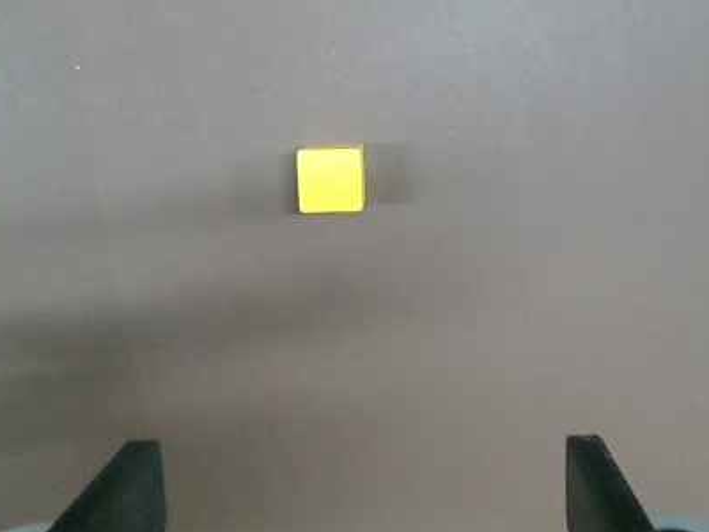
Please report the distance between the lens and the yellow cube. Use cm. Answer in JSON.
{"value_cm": 53.8}
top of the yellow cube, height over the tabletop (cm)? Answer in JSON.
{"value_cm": 4.7}
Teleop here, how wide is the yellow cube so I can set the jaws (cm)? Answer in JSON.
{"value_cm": 5.1}
